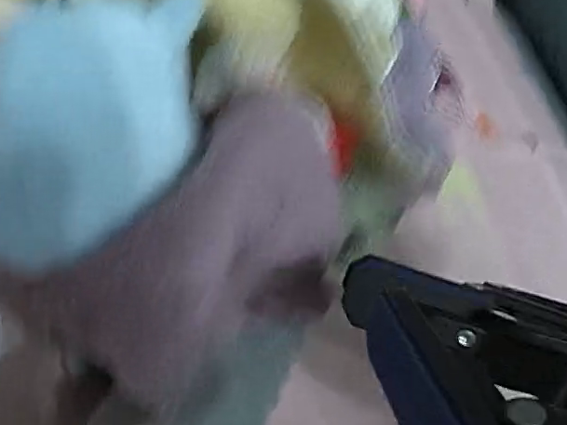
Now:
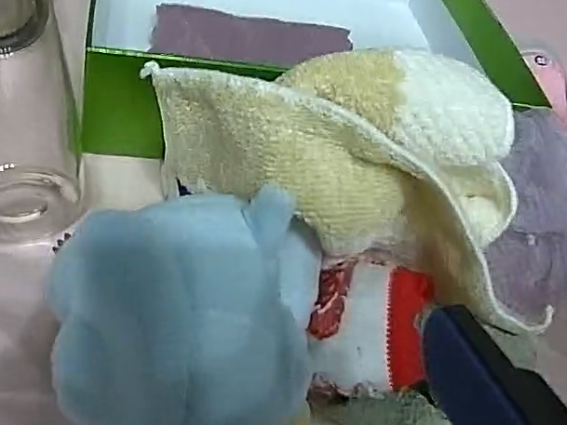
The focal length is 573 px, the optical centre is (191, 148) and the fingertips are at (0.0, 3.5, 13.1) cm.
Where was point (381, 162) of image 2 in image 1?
out of view
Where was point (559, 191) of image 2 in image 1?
[422, 87]
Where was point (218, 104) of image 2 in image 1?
out of view
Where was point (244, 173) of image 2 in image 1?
out of view
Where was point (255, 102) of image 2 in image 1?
out of view
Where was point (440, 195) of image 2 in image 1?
[344, 20]
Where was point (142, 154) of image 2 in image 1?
out of view
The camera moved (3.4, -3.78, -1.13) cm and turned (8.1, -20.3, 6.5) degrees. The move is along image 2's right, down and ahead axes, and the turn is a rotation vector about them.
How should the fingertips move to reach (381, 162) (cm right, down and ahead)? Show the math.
Match in image 1: out of view, so can't triangulate
Depth by eye ≈ 19.8 cm
Right of the camera ≈ 6.8 cm
Down from the camera ≈ 0.5 cm
From the fingertips = (right, down, depth) − fingertips = (6.8, 0.5, 19.8) − (0.0, 3.5, 13.1) = (6.8, -3.0, 6.7) cm
Would the fingertips close on that exact spot? no
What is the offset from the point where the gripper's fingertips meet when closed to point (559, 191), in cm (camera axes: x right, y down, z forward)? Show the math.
Match in image 1: (422, 87)
Lens distortion: too large to triangulate
Depth by eye ≈ 26.8 cm
Right of the camera ≈ 20.3 cm
Down from the camera ≈ 2.4 cm
From the fingertips = (right, down, depth) − fingertips = (20.3, 2.4, 26.8) − (0.0, 3.5, 13.1) = (20.3, -1.1, 13.7) cm
Would the fingertips close on that exact spot? no
